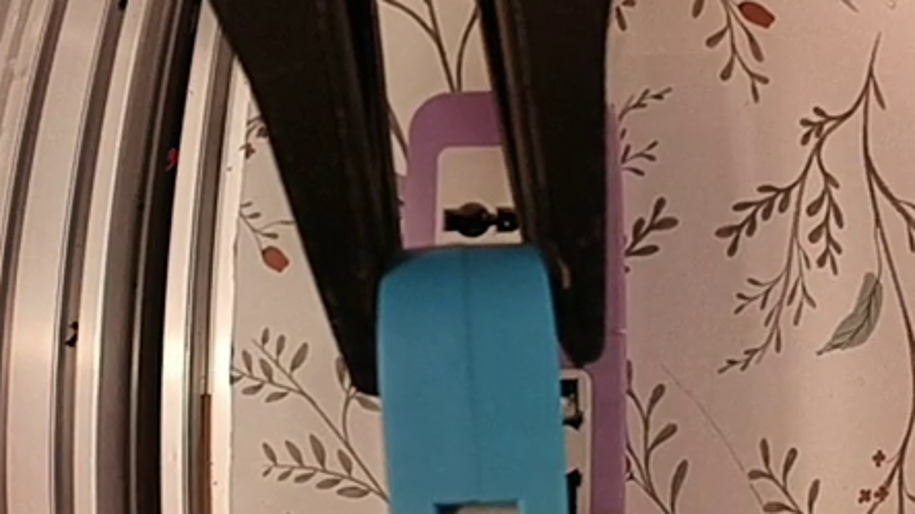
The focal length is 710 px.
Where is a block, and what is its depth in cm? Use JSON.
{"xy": [476, 467], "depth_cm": 5.9}
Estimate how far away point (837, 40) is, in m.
0.188
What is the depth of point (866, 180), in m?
0.177
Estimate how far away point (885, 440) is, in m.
0.158
